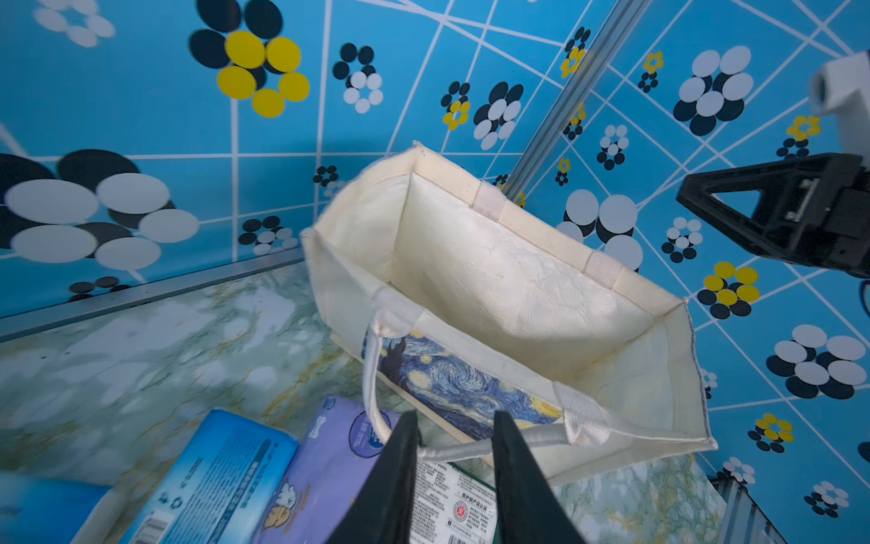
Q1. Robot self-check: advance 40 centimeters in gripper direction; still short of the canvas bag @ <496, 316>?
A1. nope

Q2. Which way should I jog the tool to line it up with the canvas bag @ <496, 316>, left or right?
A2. right

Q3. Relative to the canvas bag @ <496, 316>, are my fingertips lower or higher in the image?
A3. lower

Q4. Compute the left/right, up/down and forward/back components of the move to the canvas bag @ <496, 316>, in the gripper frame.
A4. right by 6.2 centimeters, down by 15.5 centimeters and forward by 25.7 centimeters

